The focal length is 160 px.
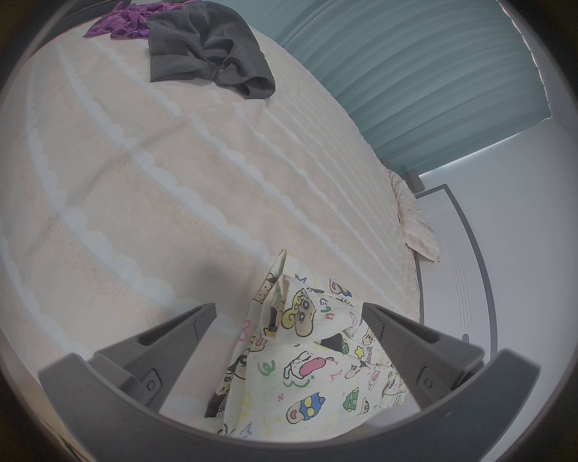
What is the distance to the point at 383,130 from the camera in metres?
1.110

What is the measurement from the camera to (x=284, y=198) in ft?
0.665

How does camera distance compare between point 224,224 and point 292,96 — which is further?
point 292,96

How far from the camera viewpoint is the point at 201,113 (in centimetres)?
15.1

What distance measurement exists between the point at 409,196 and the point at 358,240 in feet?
3.368

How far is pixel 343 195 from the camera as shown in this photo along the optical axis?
33.9 cm

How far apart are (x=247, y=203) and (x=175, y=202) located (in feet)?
0.235

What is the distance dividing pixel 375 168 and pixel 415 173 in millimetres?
963

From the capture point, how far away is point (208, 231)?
0.129 m

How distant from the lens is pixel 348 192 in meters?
0.363

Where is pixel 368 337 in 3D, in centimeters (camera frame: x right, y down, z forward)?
(15.0, 20.1, 23.9)

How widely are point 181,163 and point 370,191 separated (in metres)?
0.564

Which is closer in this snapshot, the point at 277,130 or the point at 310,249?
the point at 310,249

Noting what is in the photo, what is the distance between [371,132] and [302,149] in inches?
53.69

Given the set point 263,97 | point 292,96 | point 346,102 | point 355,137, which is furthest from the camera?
point 346,102

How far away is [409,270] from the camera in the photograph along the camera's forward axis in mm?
646

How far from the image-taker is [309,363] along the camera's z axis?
13.5cm

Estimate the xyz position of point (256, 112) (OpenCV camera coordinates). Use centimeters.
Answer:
(-5.3, -19.8, 22.1)

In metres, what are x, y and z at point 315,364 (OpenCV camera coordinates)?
(0.029, 0.146, 0.137)

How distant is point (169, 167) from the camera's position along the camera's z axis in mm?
117

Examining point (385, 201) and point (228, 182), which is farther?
point (385, 201)

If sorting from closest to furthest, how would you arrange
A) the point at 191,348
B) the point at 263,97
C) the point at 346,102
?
the point at 191,348 < the point at 263,97 < the point at 346,102

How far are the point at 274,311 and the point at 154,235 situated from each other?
122 millimetres
